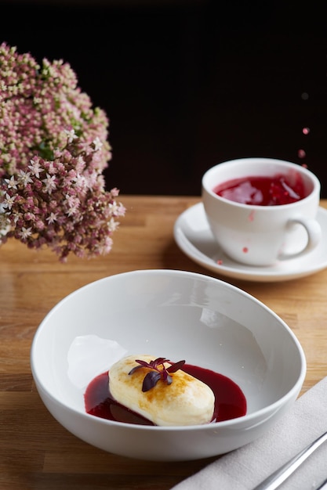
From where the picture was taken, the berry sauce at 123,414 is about 25 in away.
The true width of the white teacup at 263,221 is 4 in.
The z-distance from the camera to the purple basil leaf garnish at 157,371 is 26 in.
